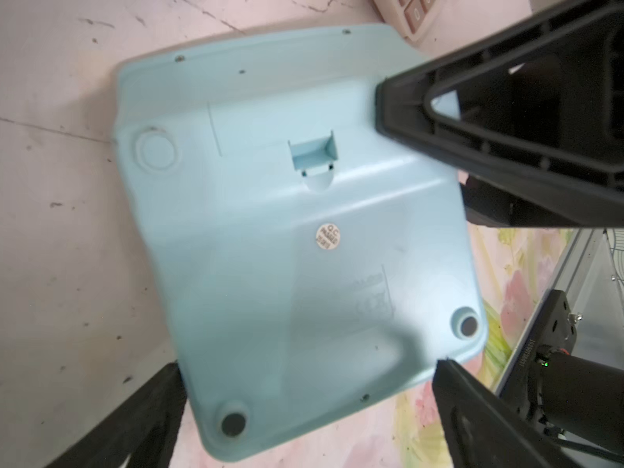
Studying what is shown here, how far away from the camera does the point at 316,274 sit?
0.09 m

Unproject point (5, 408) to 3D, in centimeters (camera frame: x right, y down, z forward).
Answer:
(-10.0, 5.3, 8.6)

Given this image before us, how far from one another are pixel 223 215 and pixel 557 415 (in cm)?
32.0

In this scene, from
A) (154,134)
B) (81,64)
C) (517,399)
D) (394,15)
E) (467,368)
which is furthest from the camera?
(517,399)

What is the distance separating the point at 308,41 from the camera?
0.358 ft

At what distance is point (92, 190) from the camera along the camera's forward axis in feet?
0.32

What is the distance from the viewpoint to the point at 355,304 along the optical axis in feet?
0.30

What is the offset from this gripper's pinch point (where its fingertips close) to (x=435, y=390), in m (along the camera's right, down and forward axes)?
(0.046, 0.006, 0.002)

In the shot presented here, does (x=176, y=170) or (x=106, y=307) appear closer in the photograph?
(x=176, y=170)

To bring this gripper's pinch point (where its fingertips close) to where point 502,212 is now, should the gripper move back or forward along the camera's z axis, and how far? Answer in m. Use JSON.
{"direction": "forward", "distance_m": 0.026}

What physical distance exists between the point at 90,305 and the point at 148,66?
0.285 ft

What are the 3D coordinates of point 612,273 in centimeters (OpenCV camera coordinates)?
(47.9, 5.9, 42.2)

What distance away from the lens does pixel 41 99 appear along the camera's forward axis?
90mm

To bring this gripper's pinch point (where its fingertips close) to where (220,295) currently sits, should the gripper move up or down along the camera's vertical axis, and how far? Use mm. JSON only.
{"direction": "up", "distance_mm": 31}

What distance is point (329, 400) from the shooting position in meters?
0.09

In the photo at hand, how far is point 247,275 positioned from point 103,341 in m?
0.07

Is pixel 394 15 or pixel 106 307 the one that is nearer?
pixel 106 307

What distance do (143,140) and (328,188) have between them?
5.5cm

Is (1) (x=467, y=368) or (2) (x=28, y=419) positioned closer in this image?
(2) (x=28, y=419)

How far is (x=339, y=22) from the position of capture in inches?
6.20

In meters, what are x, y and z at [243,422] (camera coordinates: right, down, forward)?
(-0.022, 0.057, 0.085)

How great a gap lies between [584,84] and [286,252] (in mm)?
102

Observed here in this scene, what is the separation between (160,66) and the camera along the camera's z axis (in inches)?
3.81

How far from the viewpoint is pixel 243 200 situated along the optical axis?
7.9 cm

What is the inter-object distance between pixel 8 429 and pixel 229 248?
0.09 metres

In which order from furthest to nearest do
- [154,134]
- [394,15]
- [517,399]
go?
[517,399] > [394,15] > [154,134]

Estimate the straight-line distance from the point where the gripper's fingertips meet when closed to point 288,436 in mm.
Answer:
18
